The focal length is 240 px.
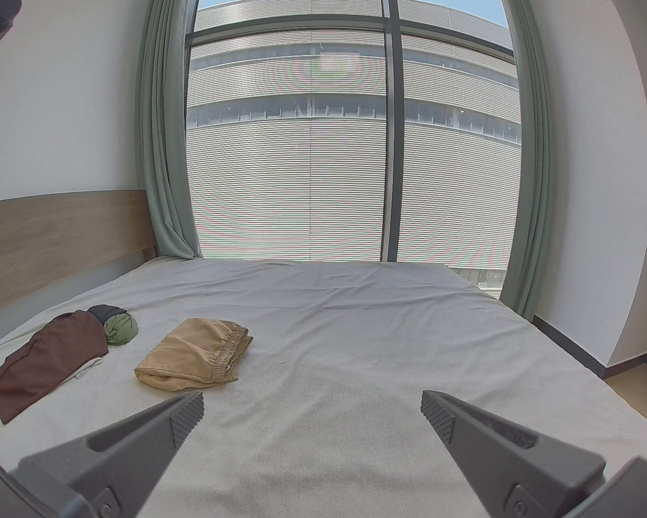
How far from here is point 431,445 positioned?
297mm

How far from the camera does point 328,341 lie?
0.614 metres

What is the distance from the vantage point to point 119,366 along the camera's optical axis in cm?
42.8

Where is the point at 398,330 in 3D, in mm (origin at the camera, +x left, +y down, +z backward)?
(-227, 211, -673)

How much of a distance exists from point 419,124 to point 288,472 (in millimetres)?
1714

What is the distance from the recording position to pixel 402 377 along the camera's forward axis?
467mm

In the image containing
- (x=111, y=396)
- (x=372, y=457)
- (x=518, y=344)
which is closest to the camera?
(x=372, y=457)

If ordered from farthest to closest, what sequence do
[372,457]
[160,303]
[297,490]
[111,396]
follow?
1. [160,303]
2. [111,396]
3. [372,457]
4. [297,490]

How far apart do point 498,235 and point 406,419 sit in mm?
1615

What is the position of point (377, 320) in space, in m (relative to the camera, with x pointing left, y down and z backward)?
(-0.173, 0.196, -0.731)

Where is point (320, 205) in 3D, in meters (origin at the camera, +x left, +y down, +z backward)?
(0.020, -0.350, -1.539)

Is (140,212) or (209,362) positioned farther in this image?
(140,212)

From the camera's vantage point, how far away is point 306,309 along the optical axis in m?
0.795

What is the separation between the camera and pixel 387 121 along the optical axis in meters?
1.393

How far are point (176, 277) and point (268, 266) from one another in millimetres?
499

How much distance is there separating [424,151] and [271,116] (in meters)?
0.993

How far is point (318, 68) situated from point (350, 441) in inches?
72.92

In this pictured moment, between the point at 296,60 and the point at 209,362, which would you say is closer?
the point at 209,362

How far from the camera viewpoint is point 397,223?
1.463 metres

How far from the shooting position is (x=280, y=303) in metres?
0.836

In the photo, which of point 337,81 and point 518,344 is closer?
point 518,344

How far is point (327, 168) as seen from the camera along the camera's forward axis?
4.875 ft

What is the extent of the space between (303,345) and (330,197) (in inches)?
44.80
